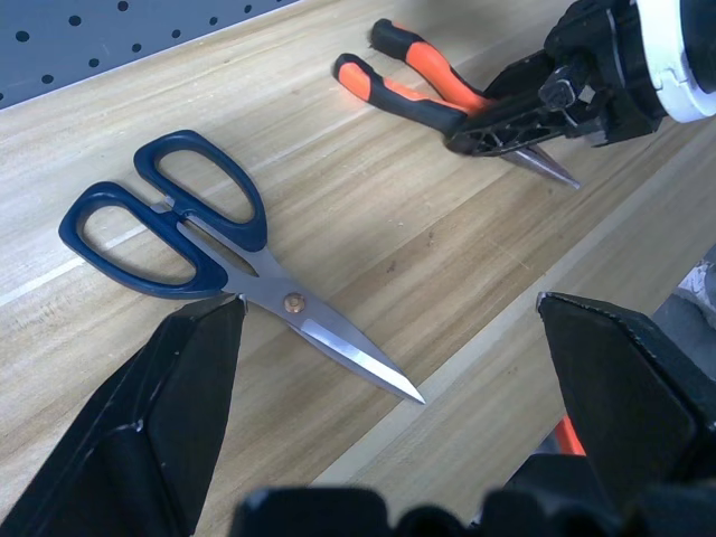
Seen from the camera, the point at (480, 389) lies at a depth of 0.204m.
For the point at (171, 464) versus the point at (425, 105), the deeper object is the point at (425, 105).
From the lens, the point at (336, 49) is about 0.277m away.
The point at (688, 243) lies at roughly 0.259m from the camera.
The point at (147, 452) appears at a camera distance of 0.062m.
